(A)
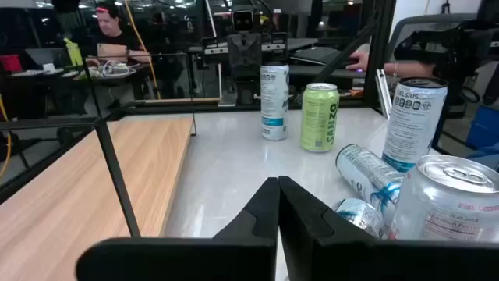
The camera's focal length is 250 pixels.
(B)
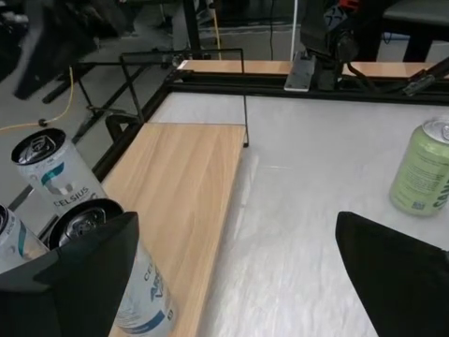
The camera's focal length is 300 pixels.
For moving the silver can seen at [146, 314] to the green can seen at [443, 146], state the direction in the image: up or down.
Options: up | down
up
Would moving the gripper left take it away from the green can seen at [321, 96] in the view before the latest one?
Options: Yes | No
Yes
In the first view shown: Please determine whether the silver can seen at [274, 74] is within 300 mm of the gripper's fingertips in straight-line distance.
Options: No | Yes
No
